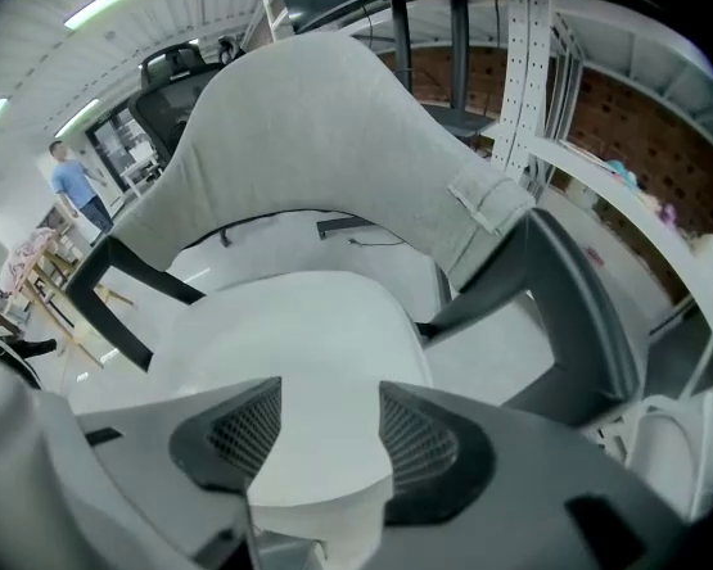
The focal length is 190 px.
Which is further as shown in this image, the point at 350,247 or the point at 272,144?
the point at 350,247

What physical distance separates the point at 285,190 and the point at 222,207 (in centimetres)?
11.2

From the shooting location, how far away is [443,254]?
0.177 m

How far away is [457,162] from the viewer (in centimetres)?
12.7

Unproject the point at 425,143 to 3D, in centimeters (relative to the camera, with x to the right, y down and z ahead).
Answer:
(6.1, -11.8, 14.0)

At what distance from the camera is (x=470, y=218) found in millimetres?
133

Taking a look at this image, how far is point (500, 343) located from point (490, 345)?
2.23 inches

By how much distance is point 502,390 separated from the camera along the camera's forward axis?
2.036ft

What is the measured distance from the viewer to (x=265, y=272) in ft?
3.171

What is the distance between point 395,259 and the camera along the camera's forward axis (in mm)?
949

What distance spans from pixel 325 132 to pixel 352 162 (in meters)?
0.051

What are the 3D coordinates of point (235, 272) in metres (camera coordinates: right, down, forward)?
(-0.684, -0.073, 0.979)

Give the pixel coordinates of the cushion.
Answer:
(290,345)

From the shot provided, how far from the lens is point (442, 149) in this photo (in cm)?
13.3

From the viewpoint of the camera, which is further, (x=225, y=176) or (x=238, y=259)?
(x=238, y=259)

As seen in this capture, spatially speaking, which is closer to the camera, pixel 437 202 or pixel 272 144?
pixel 437 202

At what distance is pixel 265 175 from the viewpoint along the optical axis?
0.252m

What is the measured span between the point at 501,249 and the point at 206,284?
4.194ft
